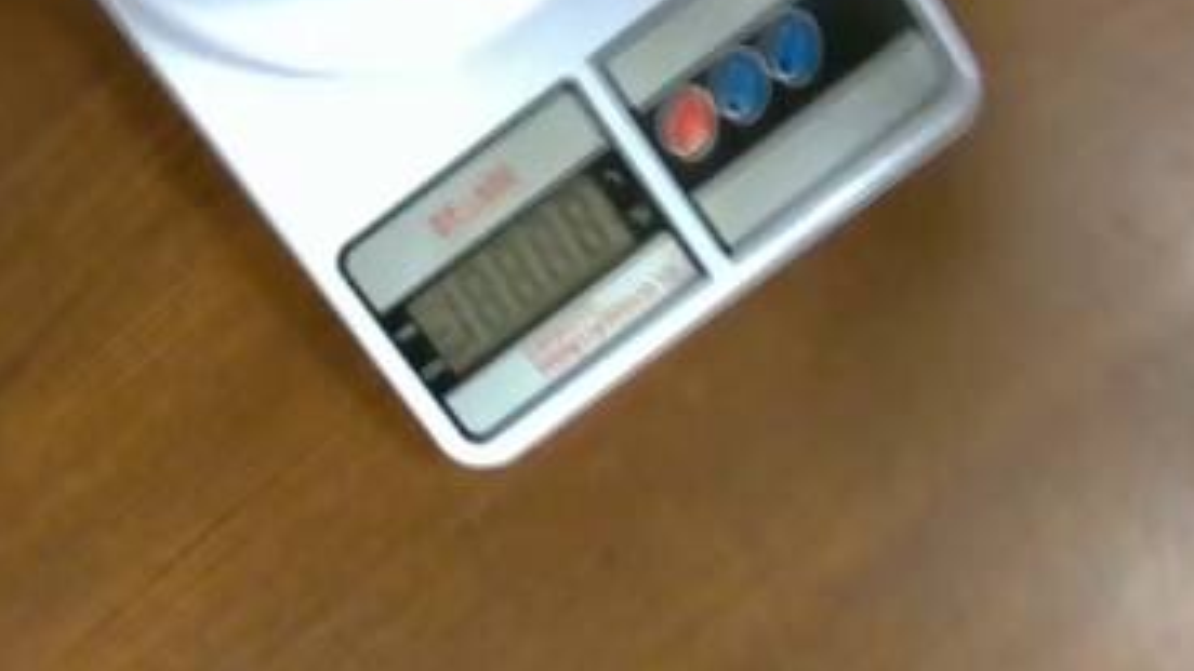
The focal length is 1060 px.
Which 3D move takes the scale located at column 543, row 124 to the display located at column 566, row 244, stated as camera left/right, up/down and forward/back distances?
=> 5 millimeters to the right / 27 millimeters down / 4 millimeters forward
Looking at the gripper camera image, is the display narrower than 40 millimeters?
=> yes
